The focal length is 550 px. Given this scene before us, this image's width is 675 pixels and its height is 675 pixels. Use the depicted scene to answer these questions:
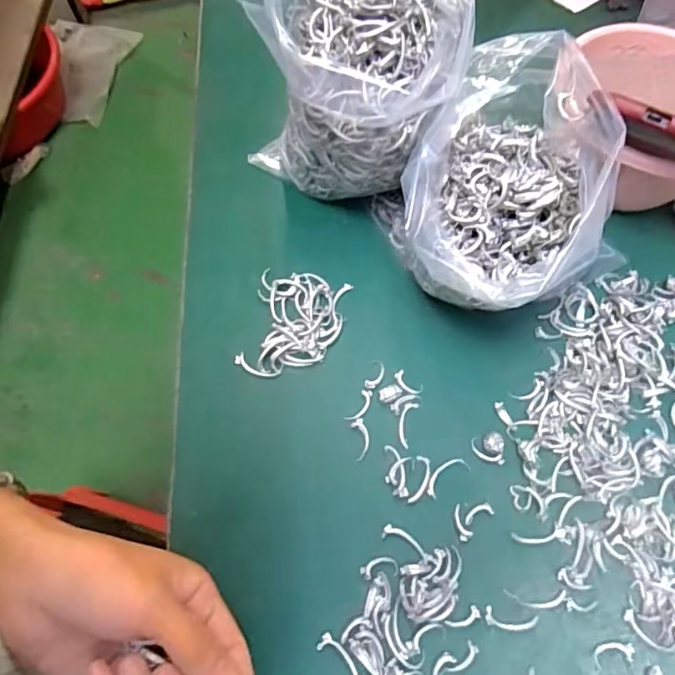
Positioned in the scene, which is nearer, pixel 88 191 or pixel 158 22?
pixel 88 191

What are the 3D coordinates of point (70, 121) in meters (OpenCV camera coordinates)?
(-0.659, -0.537, 1.342)

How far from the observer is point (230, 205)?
0.44 meters

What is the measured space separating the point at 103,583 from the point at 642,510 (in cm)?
30.1

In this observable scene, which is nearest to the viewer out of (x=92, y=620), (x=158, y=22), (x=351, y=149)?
(x=92, y=620)

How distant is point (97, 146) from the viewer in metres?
1.34

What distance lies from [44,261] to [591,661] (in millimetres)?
1269

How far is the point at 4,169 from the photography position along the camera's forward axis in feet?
4.25

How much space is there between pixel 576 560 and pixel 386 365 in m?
0.16

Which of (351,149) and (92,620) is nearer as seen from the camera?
(92,620)

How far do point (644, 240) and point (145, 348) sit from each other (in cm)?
96.0

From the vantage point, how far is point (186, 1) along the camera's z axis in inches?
58.78

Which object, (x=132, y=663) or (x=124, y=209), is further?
(x=124, y=209)

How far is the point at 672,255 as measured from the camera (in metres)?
0.42

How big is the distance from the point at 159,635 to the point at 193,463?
0.11 metres

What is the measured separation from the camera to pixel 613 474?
0.35m

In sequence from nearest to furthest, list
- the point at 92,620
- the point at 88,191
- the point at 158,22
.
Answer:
the point at 92,620, the point at 88,191, the point at 158,22

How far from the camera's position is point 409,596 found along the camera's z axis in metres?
0.32

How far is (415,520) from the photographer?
342mm

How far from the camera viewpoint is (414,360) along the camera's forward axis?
1.256ft

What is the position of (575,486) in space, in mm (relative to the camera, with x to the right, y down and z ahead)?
(148, 91, 350)

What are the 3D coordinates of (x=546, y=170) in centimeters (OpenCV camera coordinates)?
(12.6, -10.0, 31.8)

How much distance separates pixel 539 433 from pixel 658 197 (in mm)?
215
